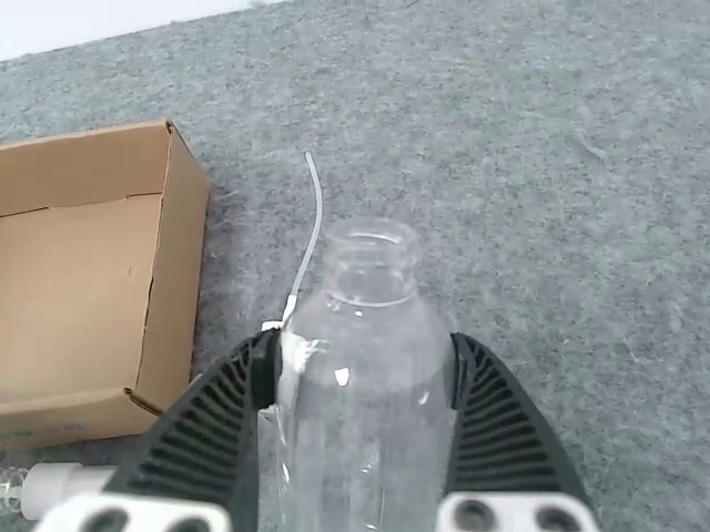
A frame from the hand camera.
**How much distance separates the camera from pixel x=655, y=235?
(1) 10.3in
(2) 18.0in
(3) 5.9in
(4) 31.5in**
1

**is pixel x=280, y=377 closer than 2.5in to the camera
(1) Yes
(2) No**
2

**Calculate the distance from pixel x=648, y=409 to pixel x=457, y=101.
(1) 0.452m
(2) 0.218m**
2

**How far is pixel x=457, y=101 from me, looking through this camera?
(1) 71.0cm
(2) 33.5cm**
2

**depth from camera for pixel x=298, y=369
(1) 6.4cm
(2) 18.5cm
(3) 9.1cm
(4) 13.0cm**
4

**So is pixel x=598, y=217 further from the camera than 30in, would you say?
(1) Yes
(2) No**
2

